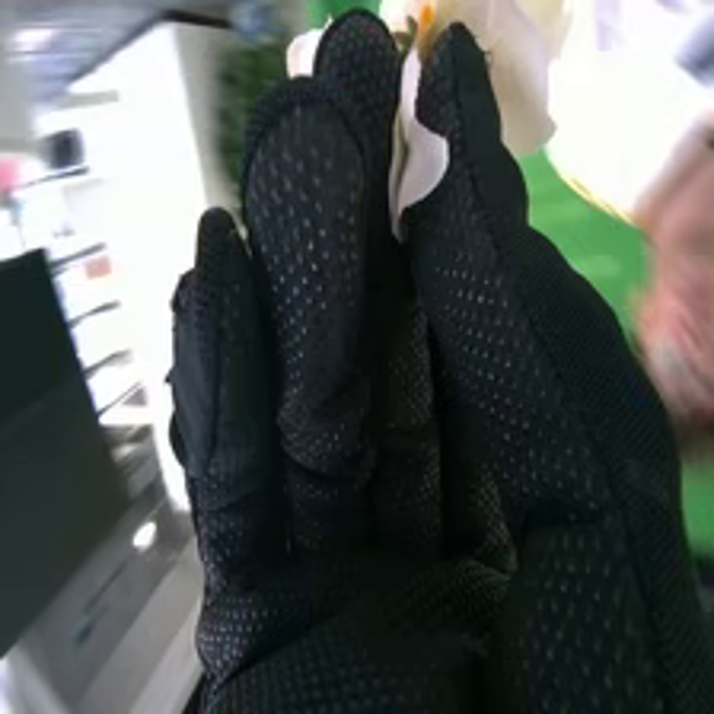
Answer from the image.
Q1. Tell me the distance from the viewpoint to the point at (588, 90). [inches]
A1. 25.7 inches.

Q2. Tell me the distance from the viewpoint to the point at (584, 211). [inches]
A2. 41.4 inches.

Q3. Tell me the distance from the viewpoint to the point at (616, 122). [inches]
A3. 25.5 inches.

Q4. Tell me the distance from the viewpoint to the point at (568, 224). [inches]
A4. 42.6 inches.

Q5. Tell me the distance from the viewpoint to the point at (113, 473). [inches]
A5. 34.2 inches.

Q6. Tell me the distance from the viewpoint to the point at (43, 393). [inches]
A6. 28.9 inches.

